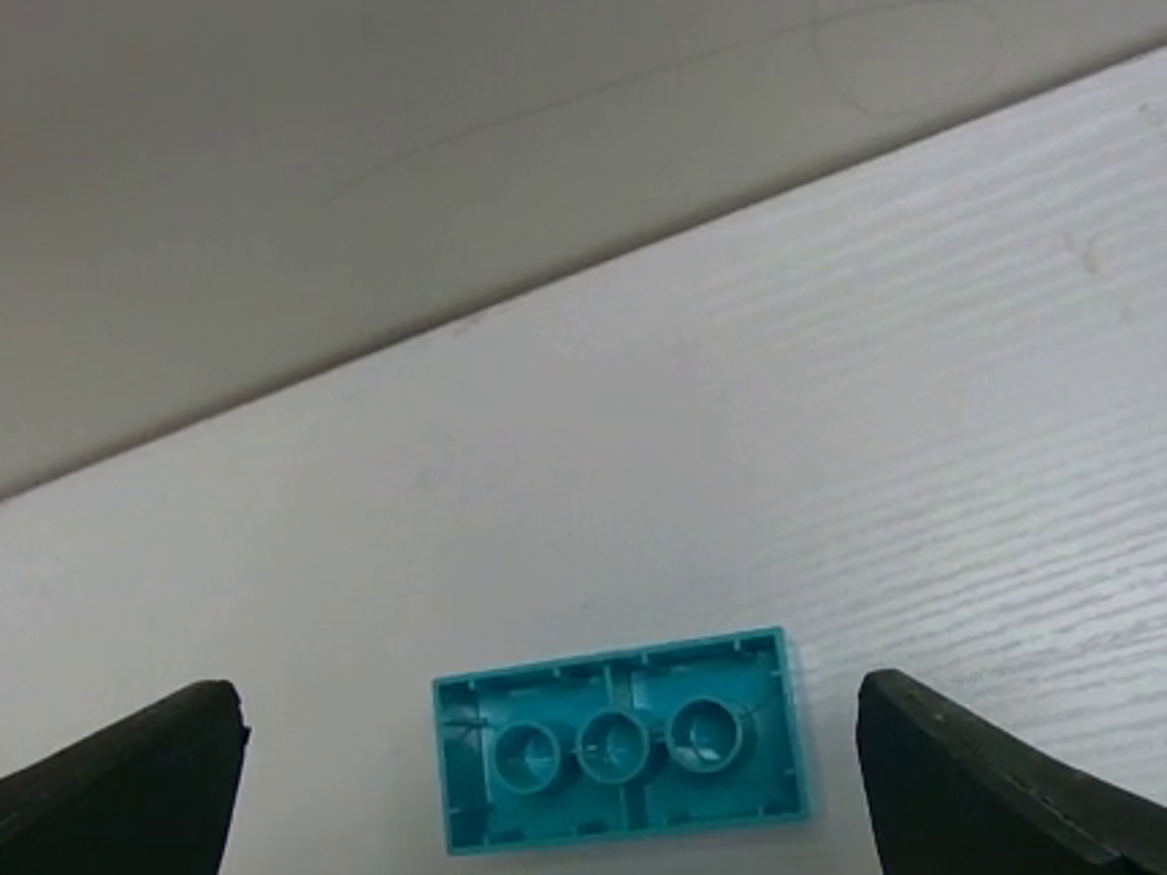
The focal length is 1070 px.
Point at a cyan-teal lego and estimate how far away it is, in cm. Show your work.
Location: (662, 740)
Endpoints: (440, 767), (795, 723)
Span in pixels = √((795 - 440)² + (767 - 723)²) = 358 px
True span ≈ 6.6 cm
Distance = focal length × true span / span in pixels = 1070 × 6.6 / 358 = 19.7 cm
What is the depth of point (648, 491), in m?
0.214
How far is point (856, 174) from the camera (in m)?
0.213
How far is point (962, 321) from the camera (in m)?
0.202
